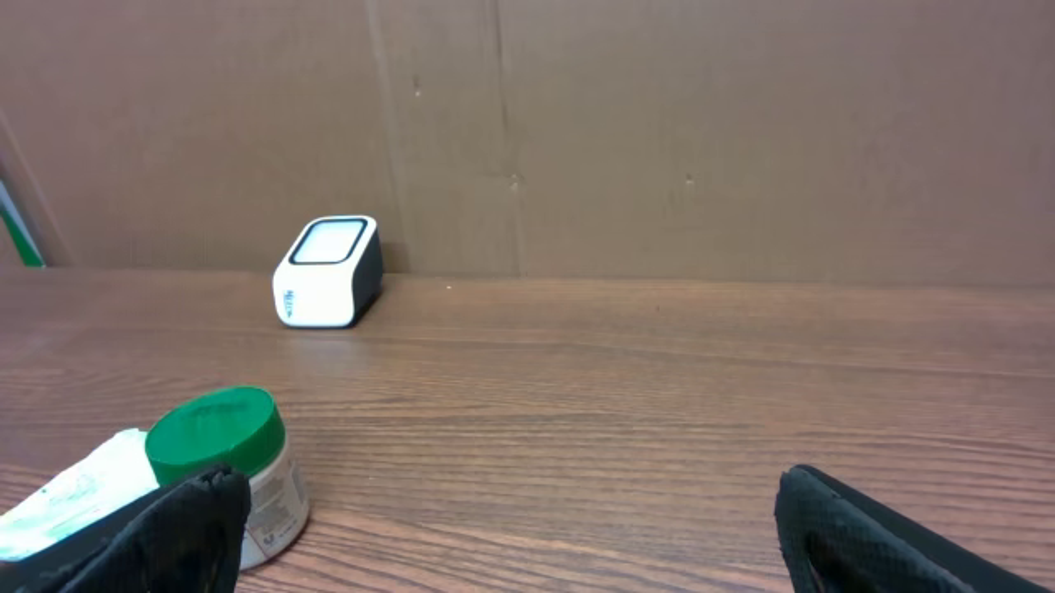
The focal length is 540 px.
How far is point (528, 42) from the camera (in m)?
0.545
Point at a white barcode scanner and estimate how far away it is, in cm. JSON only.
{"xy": [327, 272], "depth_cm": 55.1}
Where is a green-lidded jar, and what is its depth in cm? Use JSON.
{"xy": [225, 429], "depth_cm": 28.5}
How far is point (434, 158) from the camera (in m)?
0.625
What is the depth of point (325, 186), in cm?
68.0
